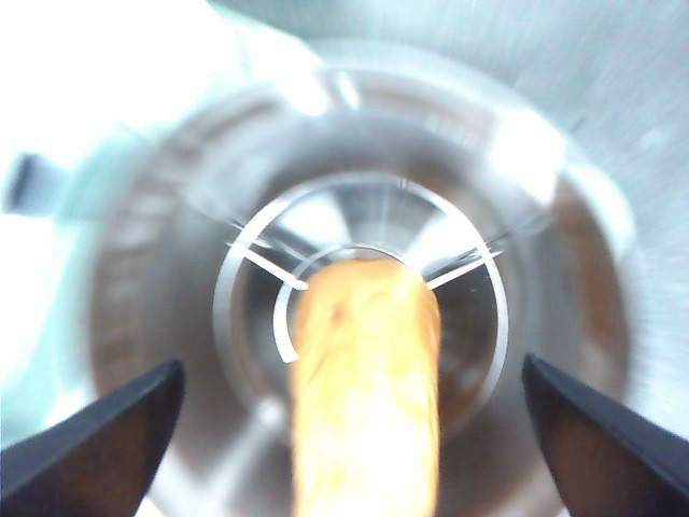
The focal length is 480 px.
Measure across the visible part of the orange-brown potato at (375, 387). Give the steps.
Physical size ≈ 4.6 cm
Edges: (290, 387), (437, 387)
Apparent size = 437 − 290 = 147 px
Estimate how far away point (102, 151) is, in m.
0.20
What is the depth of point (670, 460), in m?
0.07
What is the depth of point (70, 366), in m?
0.20
